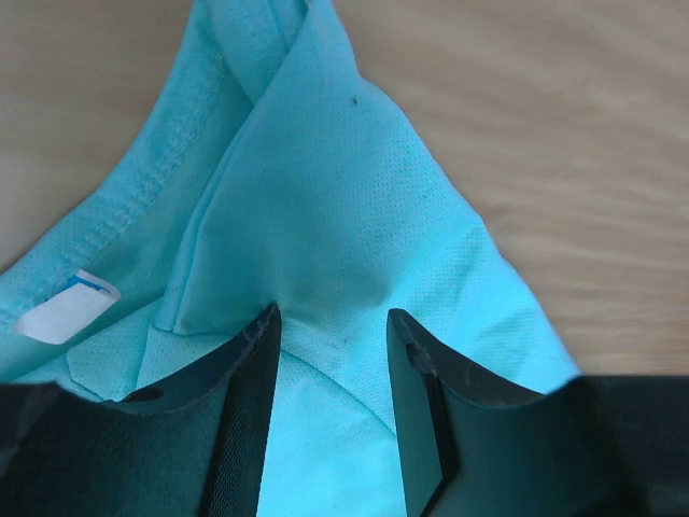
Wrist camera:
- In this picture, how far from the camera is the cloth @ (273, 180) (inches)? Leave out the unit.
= 4.9
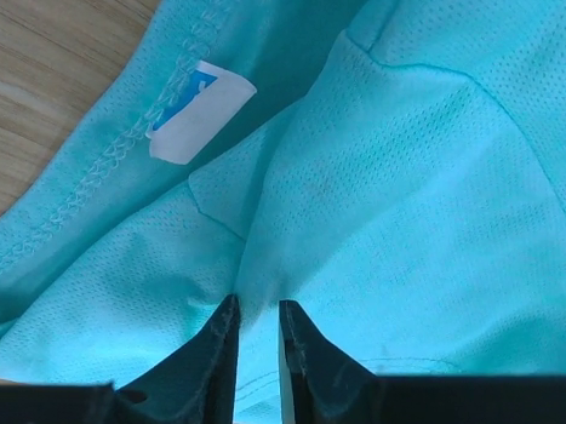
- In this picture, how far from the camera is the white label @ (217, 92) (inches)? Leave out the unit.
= 3.9
